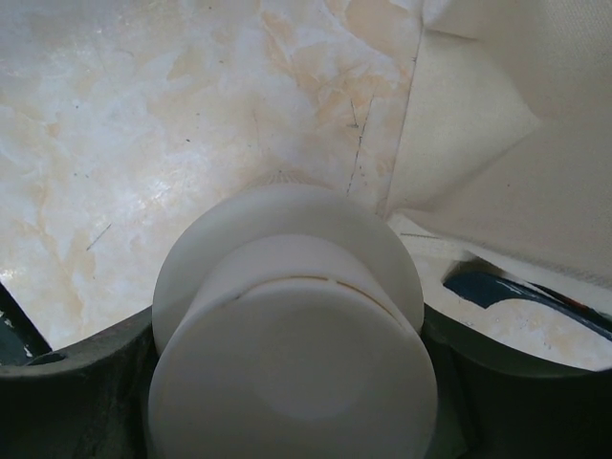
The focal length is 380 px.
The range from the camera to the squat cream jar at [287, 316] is 6.8 centimeters.
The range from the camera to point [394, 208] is 21.7 centimeters.
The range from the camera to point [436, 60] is 20.0 centimeters.
